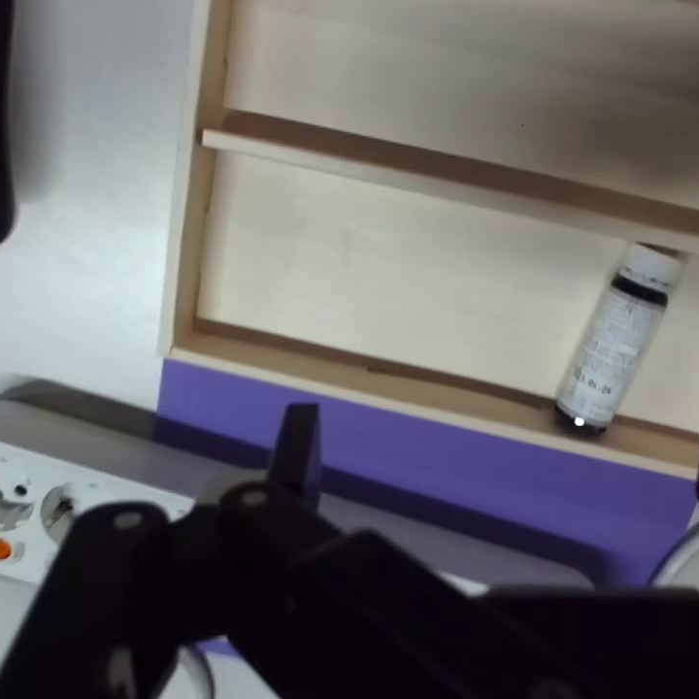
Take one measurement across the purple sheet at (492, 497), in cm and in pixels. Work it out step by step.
True size ≈ 24.3 cm
Endpoints: (189, 427), (675, 540)
Size in pixels = √((675 - 189)² + (540 - 427)²) = 499 px
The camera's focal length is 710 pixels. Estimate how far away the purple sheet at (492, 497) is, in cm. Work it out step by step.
Distance from the camera = focal length · true size / size in pixels = 710 · 24.3 / 499 = 34.6 cm
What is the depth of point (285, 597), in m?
0.10
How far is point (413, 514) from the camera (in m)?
0.35
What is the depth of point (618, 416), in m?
0.33
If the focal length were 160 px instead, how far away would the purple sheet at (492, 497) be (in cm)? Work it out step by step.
Distance from the camera = focal length · true size / size in pixels = 160 · 24.3 / 499 = 7.8 cm
